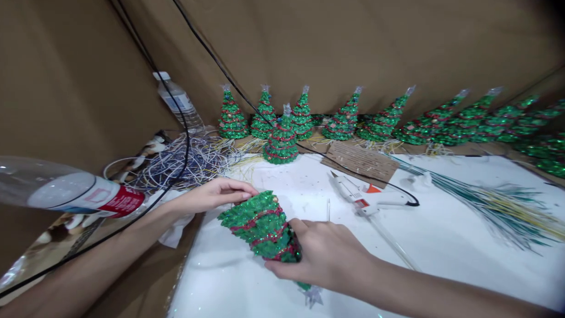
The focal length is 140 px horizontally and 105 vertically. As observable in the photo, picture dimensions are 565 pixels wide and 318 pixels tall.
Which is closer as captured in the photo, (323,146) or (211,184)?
(211,184)

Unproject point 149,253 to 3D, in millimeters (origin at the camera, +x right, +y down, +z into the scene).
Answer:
(-210, 197, 214)

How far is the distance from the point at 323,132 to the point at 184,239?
19.83 inches

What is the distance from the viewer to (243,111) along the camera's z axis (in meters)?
0.492

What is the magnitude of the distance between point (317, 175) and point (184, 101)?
455mm

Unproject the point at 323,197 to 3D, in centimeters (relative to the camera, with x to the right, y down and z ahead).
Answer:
(8.9, 11.1, 31.7)

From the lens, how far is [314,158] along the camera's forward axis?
0.423 metres

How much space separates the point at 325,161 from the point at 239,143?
0.267 meters

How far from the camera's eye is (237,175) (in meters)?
0.355

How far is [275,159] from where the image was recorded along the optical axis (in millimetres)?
377

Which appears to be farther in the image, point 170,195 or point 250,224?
point 170,195

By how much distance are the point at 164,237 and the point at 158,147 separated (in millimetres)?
310

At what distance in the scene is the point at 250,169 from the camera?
37.6cm

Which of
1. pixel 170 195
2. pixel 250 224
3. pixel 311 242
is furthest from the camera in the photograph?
pixel 170 195

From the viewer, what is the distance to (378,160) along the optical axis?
1.278 feet

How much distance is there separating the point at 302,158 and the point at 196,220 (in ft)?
1.026

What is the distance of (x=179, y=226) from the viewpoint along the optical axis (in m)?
0.229

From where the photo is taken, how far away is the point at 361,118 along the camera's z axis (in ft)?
1.836

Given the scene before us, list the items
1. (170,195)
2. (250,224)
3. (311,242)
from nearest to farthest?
(311,242), (250,224), (170,195)

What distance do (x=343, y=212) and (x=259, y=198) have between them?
0.186 m

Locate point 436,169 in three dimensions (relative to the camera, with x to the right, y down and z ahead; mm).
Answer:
(408, 38, 398)

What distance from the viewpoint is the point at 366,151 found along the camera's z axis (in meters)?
0.416

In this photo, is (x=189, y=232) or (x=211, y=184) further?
(x=189, y=232)
